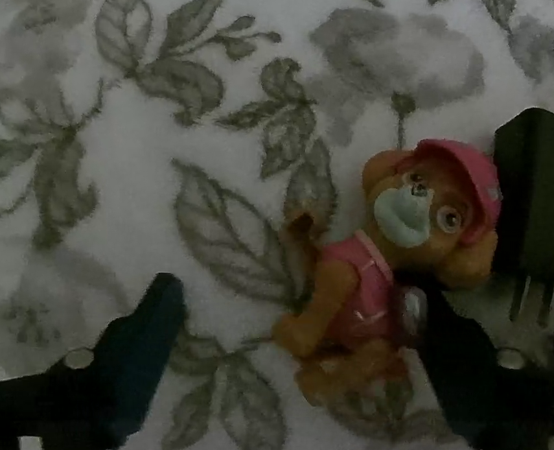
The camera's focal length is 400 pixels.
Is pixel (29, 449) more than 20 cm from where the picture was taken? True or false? False
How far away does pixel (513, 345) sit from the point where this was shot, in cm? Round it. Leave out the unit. 12
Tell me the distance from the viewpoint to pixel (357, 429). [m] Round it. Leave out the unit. 0.12
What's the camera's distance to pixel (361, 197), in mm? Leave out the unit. 127
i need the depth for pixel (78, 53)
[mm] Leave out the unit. 135
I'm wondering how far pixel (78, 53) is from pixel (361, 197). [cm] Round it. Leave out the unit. 12
